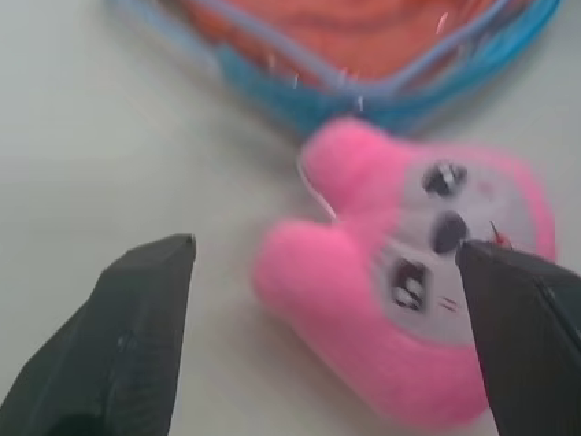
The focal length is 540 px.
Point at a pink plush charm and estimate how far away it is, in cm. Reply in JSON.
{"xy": [366, 283], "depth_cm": 16.5}
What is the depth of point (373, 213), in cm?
17.7
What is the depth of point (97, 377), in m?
0.06
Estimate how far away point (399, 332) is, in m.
0.16
